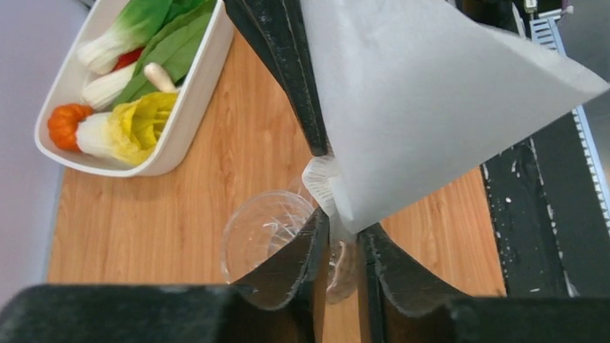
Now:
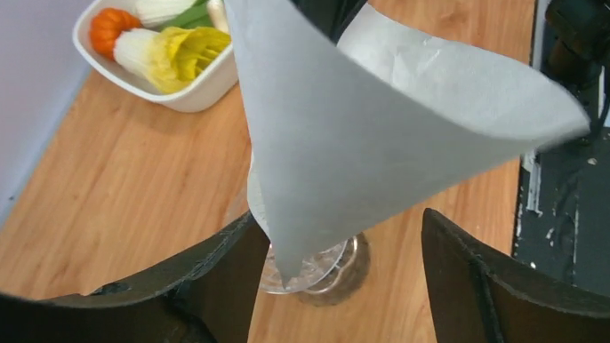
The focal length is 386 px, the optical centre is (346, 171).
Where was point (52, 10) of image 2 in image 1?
[9, 126]
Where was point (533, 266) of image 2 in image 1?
[508, 201]
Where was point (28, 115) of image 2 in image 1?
[23, 227]
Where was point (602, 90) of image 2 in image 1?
[519, 22]
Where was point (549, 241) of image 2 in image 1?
[516, 173]
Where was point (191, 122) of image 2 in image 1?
[169, 181]
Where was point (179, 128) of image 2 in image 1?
[160, 190]
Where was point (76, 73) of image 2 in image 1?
[52, 174]
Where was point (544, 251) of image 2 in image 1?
[514, 184]
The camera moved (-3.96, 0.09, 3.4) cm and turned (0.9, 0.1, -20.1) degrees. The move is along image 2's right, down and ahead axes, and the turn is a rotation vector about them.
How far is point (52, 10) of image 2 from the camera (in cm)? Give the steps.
In image 1: (9, 126)
Lens distortion: small
Corrected for the turn = (9, 126) rotated by (-0.9, -0.1, 20.1) degrees = (44, 19)
Disparity in y = 19 - 10 = 9 px, too small to triangulate
Depth ≈ 61.5 cm
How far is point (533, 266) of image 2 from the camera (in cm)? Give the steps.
In image 1: (508, 201)
Lens distortion: small
Corrected for the turn = (508, 201) rotated by (-0.9, -0.1, 20.1) degrees = (486, 261)
Disparity in x = 486 - 533 = -47 px
Pixels from centre = 486 - 346 = 140 px
Depth = (focal length · move right - pixels from centre · move ahead) / disparity = (386 · (-3.96) - 140 · 3.4) / (-47) = (-1528.56 - 476) / (-47) = -2004.56 / (-47) = 42.7 cm
